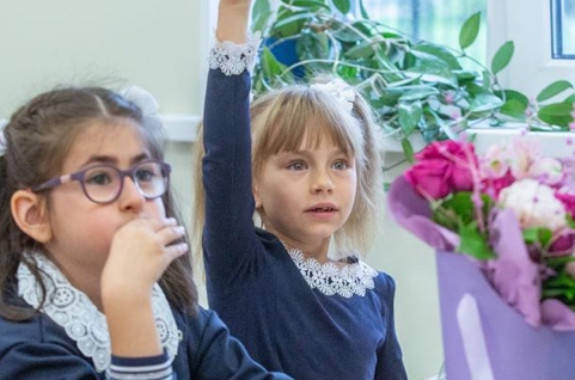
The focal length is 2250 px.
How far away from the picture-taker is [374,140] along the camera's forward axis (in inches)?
155

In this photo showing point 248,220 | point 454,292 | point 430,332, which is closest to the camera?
point 454,292

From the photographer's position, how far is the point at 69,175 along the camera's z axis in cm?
255

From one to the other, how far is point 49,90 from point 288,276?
2.58 feet

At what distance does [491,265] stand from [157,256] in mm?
369

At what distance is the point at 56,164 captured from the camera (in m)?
2.61

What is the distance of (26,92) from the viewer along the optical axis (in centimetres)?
554

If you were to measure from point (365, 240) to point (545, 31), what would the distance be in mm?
1181

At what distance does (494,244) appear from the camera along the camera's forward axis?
217 centimetres

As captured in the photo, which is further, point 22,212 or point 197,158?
point 197,158

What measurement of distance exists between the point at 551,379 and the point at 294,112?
1.46 m

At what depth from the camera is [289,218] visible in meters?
3.61

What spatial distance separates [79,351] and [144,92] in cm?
48

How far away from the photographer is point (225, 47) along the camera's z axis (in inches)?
123

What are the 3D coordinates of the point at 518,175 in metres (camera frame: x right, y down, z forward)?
(0.23, -0.01, 2.22)

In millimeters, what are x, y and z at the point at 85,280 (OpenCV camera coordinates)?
(-233, 104, 2601)

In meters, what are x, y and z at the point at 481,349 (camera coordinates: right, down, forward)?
(0.19, 0.16, 2.24)

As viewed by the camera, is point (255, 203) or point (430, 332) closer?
point (255, 203)

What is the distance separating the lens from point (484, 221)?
7.21 ft

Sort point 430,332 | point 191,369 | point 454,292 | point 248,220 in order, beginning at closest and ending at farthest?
point 454,292, point 191,369, point 248,220, point 430,332

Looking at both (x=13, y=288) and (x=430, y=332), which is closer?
(x=13, y=288)

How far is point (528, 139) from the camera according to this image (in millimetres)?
2266

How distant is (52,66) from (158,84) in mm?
367
